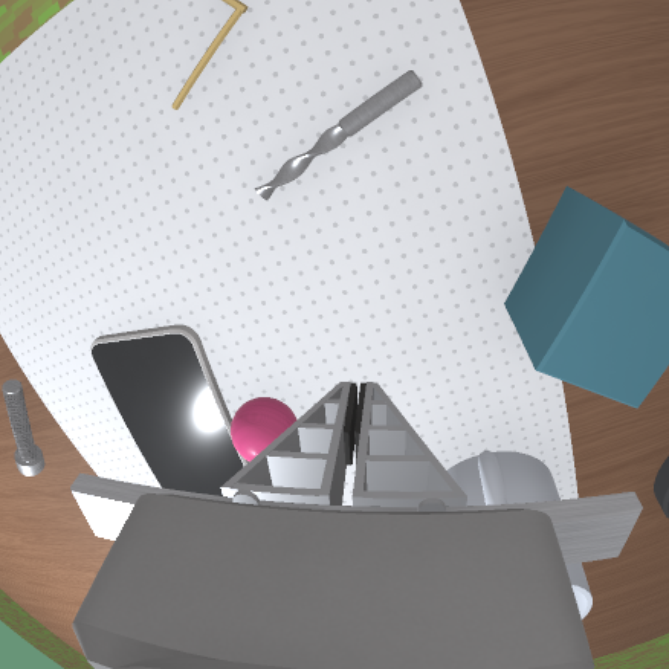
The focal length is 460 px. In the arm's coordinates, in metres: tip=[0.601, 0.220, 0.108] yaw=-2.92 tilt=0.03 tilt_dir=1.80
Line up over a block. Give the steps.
Block: pixel (605, 301)
Spot straight below the gripper: (373, 276)
Gap right in the image: about 0.086 m
Gap up in the image: about 0.016 m, ignoring height (the point only appears below the landing spot because of the viewpoint)
Image right, in the arm's axes = (cos(yaw), sin(yaw)) = (cos(-2.92), sin(-2.92)) = (-0.976, -0.220)
Image up, in the arm's axes = (-sin(yaw), cos(yaw)) = (0.220, -0.976)
Move = gap right * image right + gap up * image up = 0.086 * (-0.976, -0.220) + 0.016 * (0.220, -0.976) = (-0.080, -0.035) m
Target = tip + move = (0.601, 0.220) + (-0.080, -0.035) = (0.521, 0.185) m
Distance to move = sqrt((-0.080)^2 + (-0.035)^2) = 0.087 m
Lined up already (within 0.02 m)? 0.087 >= 0.02, so no
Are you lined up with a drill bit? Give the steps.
Drill bit: pixel (345, 129)
Spot straight below the gripper: (373, 276)
Gap right in the image: about -0.010 m
Gap up in the image: about 0.069 m
Image right, in the arm's axes = (cos(yaw), sin(yaw)) = (cos(-2.92), sin(-2.92)) = (-0.976, -0.220)
Image up, in the arm's axes = (-sin(yaw), cos(yaw)) = (0.220, -0.976)
Move = gap right * image right + gap up * image up = -0.010 * (-0.976, -0.220) + 0.069 * (0.220, -0.976) = (0.025, -0.065) m
Target = tip + move = (0.601, 0.220) + (0.025, -0.065) = (0.626, 0.155) m
Distance to move = sqrt(0.025^2 + (-0.065)^2) = 0.070 m
Lined up (within 0.02 m)? 0.070 >= 0.02, so no
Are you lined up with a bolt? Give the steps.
Bolt: pixel (20, 425)
Spot straight below the gripper: (373, 276)
Gap right in the image: about -0.254 m
Gap up in the image: about -0.106 m
Image right, in the arm's axes = (cos(yaw), sin(yaw)) = (cos(-2.92), sin(-2.92)) = (-0.976, -0.220)
Image up, in the arm's axes = (-sin(yaw), cos(yaw)) = (0.220, -0.976)
Move = gap right * image right + gap up * image up = -0.254 * (-0.976, -0.220) + (-0.106) * (0.220, -0.976) = (0.225, 0.159) m
Target = tip + move = (0.601, 0.220) + (0.225, 0.159) = (0.826, 0.379) m
Distance to move = sqrt(0.225^2 + 0.159^2) = 0.276 m
Lined up (within 0.02 m)? 0.276 >= 0.02, so no
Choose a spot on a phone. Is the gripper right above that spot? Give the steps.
Phone: pixel (170, 405)
Spot straight below the gripper: (373, 276)
Gap right in the image: about -0.119 m
Gap up in the image: about -0.078 m
Image right, in the arm's axes = (cos(yaw), sin(yaw)) = (cos(-2.92), sin(-2.92)) = (-0.976, -0.220)
Image up, in the arm's axes = (-sin(yaw), cos(yaw)) = (0.220, -0.976)
Move = gap right * image right + gap up * image up = -0.119 * (-0.976, -0.220) + (-0.078) * (0.220, -0.976) = (0.099, 0.102) m
Target = tip + move = (0.601, 0.220) + (0.099, 0.102) = (0.700, 0.322) m
Distance to move = sqrt(0.099^2 + 0.102^2) = 0.142 m
Lined up (within 0.02 m)? 0.142 >= 0.02, so no
